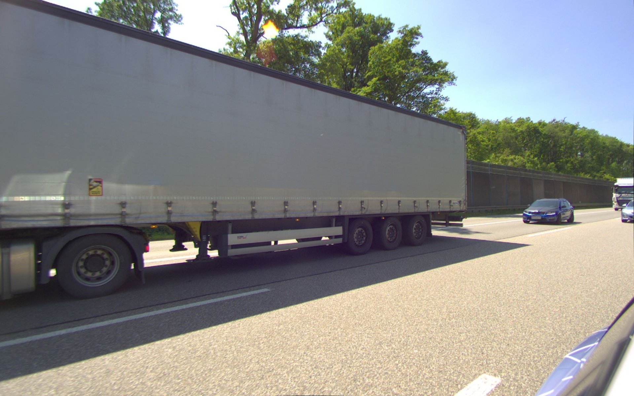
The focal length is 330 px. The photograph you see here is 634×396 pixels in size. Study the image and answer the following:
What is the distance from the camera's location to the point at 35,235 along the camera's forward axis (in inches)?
195

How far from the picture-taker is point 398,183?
932 centimetres

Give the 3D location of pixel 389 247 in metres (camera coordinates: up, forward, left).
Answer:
(-1.46, 9.31, -2.19)

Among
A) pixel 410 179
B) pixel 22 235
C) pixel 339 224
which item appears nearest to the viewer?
pixel 22 235

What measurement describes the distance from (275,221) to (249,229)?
68 cm

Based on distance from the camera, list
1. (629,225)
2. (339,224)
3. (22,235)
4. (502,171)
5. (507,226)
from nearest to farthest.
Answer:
(22,235) < (339,224) < (507,226) < (629,225) < (502,171)

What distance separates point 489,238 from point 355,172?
21.4 ft

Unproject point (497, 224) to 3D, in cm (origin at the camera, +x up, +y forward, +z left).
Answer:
(-158, 1767, -996)

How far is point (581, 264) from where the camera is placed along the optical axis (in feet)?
23.7

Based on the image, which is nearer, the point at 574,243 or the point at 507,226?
the point at 574,243

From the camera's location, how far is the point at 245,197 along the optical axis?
20.8 feet

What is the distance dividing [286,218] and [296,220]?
296 millimetres

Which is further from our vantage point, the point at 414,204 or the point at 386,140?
the point at 414,204

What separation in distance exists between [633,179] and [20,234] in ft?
185

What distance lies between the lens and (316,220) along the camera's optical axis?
8.20m

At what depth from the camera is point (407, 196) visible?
31.4ft

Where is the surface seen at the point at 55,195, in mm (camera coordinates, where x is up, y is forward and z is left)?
(-19, 4498, 3523)

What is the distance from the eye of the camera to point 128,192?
17.6 ft

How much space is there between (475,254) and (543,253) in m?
1.82

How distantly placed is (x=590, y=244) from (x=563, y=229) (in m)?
5.78

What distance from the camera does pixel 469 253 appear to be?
8548 millimetres

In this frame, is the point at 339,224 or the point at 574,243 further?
the point at 574,243

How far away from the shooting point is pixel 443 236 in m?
12.5
